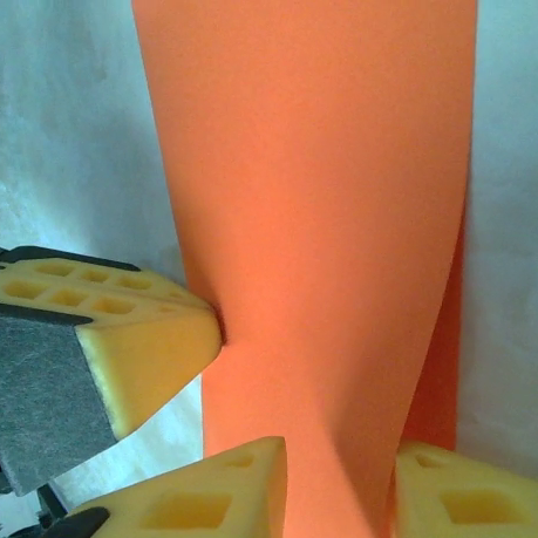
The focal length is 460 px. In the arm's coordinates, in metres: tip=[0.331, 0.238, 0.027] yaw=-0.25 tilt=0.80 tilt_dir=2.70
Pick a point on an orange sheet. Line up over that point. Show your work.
Orange sheet: pixel (312, 117)
Spot straight below the gripper: (384, 428)
Gap right in the picture ≈ -0.021 m
Gap up in the picture ≈ 0.066 m
Picture right, in the arm's axes = (cos(yaw), sin(yaw)) = (cos(-0.25), sin(-0.25)) = (0.969, -0.247)
Picture up, in the arm's axes = (-sin(yaw), cos(yaw)) = (0.247, 0.969)
Move = gap right * picture right + gap up * picture up = -0.021 * (0.969, -0.247) + 0.066 * (0.247, 0.969) = (-0.004, 0.069) m
Goal = tip + move = (0.331, 0.238) + (-0.004, 0.069) = (0.327, 0.307) m
Distance to move = sqrt((-0.004)^2 + 0.069^2) = 0.069 m
Lined up before the move (within 0.02 m)? 0.069 >= 0.02, so no
